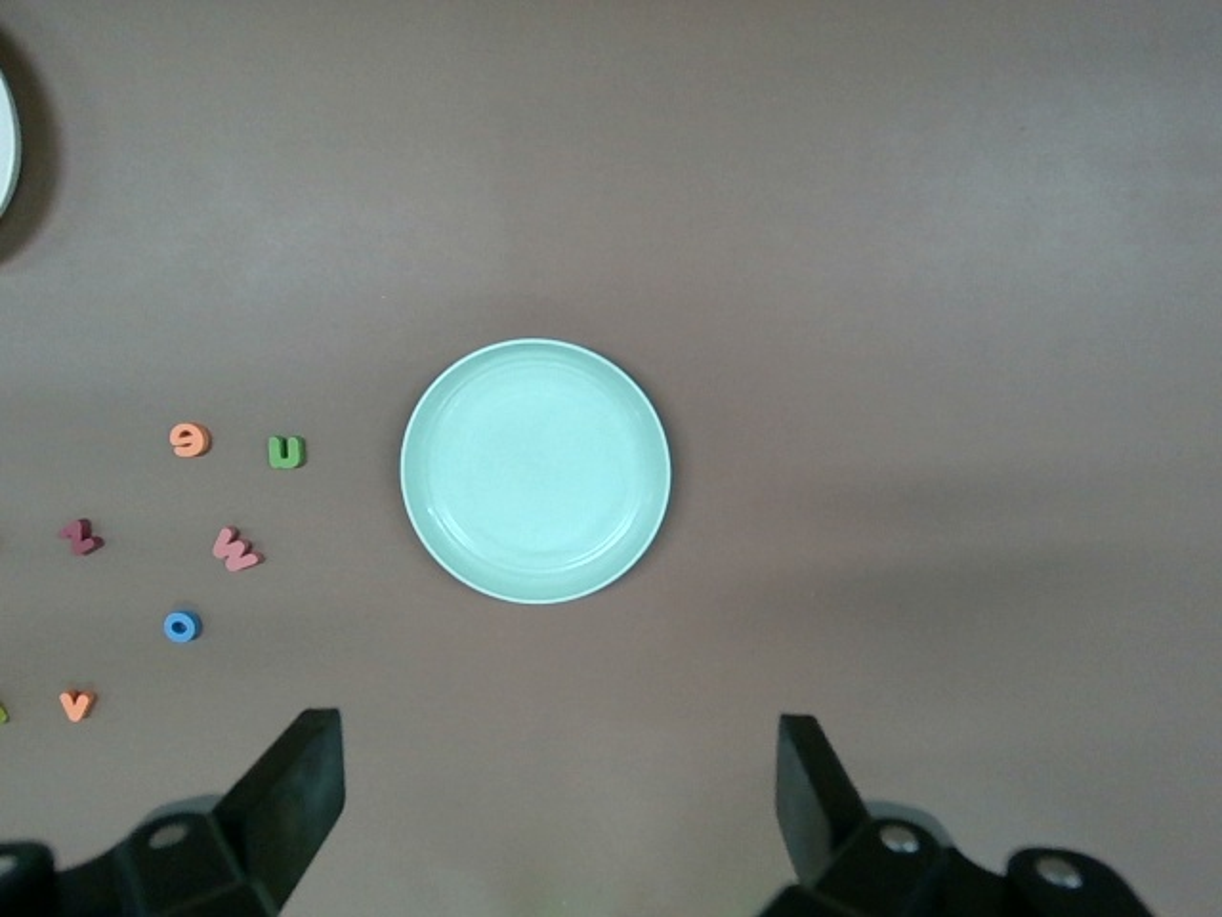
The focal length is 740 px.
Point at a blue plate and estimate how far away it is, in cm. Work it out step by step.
Pixel: (537, 457)
Edge pixels: (401, 470), (669, 470)
Span in pixels = 669 - 401 = 268 px
Real span ≈ 19.7 cm
Depth = focal length × real span / span in pixels = 740 × 19.7 / 268 = 54.4 cm
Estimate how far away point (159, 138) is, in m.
0.527
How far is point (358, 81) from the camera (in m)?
0.521
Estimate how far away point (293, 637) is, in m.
0.593
